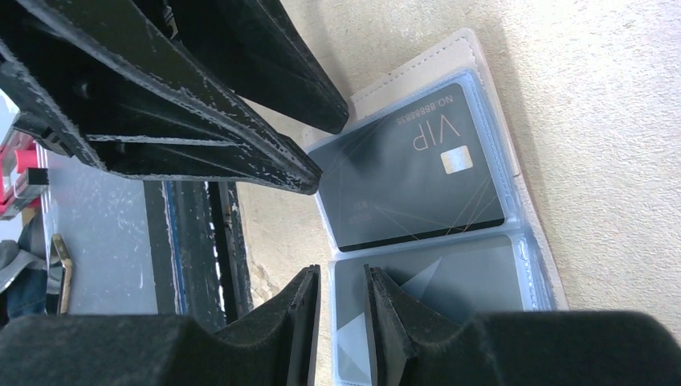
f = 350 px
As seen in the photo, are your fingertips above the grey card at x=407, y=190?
No.
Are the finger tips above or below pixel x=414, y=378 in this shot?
Above.
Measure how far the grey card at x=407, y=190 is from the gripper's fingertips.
4.7 centimeters.
